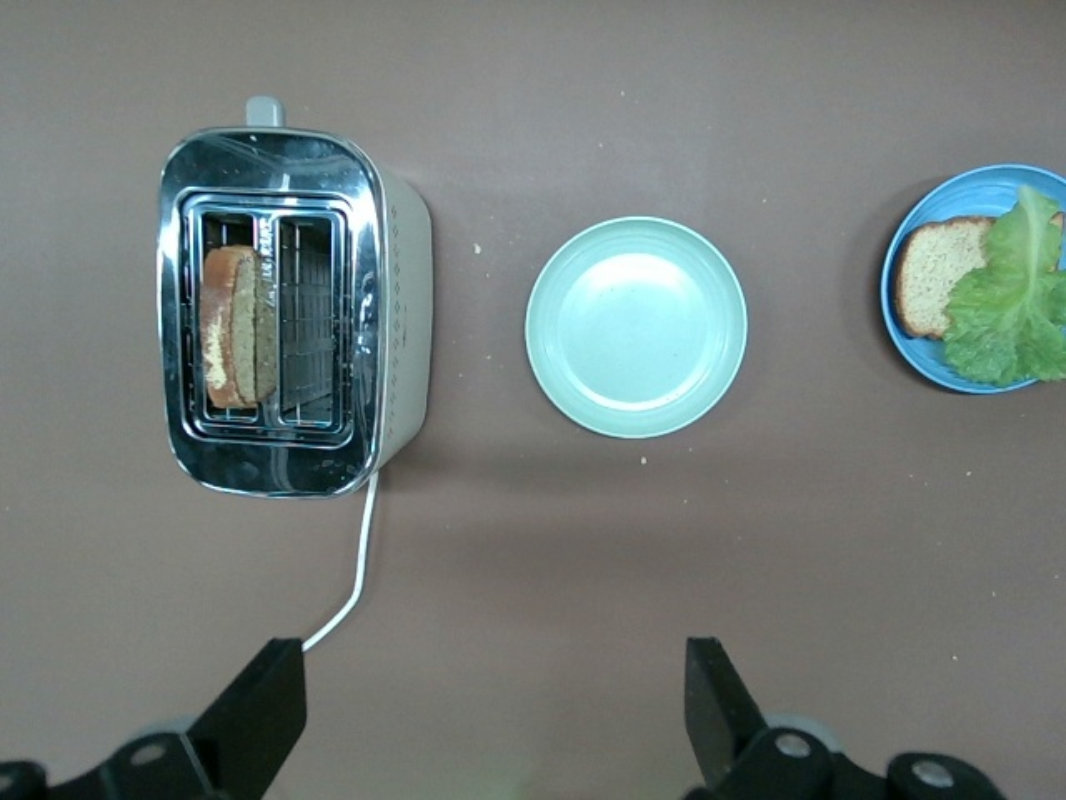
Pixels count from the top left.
Quick one: tapping the lettuce to move it nearer the toaster. left or right side, as seen in the image? right
Using column numbers that increase to the right, is the column of the toaster the smaller number compared with the lettuce? yes
